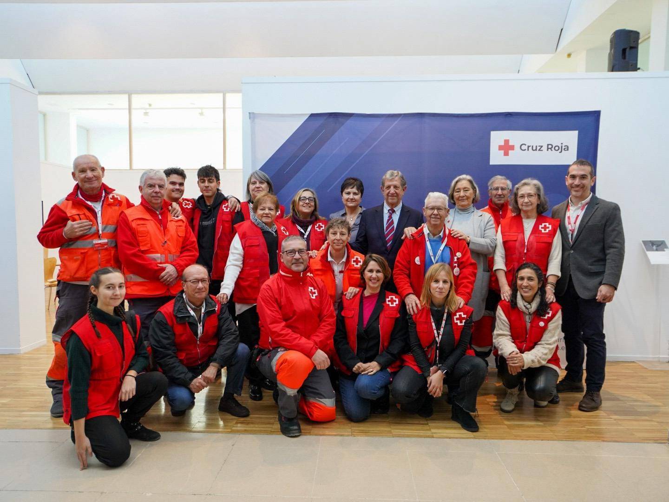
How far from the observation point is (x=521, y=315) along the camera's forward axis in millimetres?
3047

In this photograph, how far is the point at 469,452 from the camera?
248 centimetres

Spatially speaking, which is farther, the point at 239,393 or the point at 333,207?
the point at 333,207

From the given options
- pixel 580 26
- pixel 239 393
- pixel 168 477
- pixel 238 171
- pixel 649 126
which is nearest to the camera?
pixel 168 477

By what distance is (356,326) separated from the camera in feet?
9.68

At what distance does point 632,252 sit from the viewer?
4133 mm

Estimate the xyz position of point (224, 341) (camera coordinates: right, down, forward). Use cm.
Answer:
(-70, 58, 287)

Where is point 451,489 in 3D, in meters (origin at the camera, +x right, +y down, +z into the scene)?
(0.55, 1.11, 2.11)

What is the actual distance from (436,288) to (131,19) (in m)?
5.97

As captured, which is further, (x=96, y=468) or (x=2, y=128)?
(x=2, y=128)

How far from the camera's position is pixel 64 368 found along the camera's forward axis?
9.57ft

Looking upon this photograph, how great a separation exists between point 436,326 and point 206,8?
550 cm

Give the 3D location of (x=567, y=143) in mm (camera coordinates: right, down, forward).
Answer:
(2112, -969, 4086)

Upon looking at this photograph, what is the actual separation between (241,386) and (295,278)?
2.69 feet

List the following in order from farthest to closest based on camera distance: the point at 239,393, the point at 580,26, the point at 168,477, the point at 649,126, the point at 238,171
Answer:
the point at 238,171 > the point at 580,26 > the point at 649,126 > the point at 239,393 > the point at 168,477

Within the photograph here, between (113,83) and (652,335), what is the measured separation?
9.02 m

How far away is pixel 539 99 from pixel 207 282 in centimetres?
334

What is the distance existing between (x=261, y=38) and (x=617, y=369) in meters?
5.72

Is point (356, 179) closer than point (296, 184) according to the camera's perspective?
Yes

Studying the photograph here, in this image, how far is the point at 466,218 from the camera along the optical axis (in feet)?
11.1

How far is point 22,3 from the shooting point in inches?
235

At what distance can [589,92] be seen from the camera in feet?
13.3

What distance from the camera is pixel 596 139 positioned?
4.07 m
